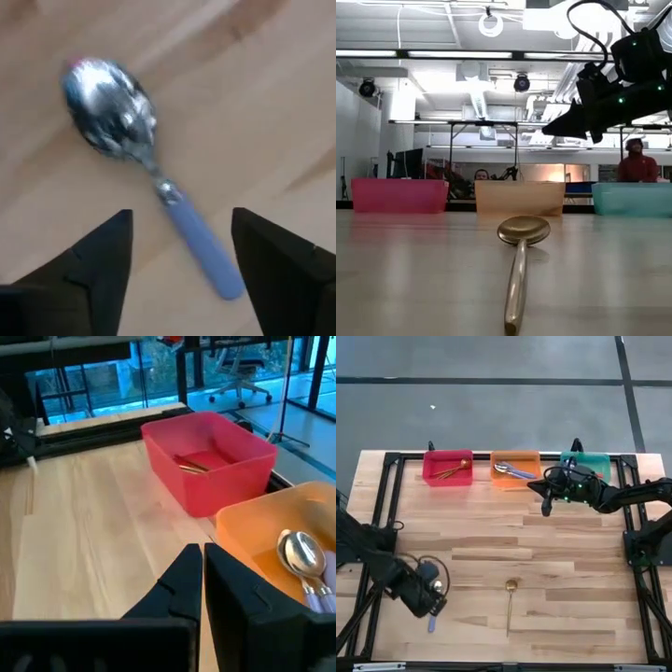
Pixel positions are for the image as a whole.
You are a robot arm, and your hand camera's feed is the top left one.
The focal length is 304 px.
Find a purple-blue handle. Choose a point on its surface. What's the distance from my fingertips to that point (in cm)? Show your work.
Where the fingertips would meet: pixel (186, 223), depth ≈ 11.0 cm
Purple-blue handle: pixel (204, 246), depth ≈ 17.7 cm
Forward = object depth − fingertip depth = 17.7 − 11.0 = 6.7 cm
Right of the fingertips ≈ 1.7 cm
Down from the fingertips ≈ 2.5 cm
Distance = √(forward² + right² + down²) = √(6.7² + 1.7² + 2.5²) = 7.4 cm
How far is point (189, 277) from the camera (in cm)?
18.7
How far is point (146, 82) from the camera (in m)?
0.145
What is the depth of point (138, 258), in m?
0.174
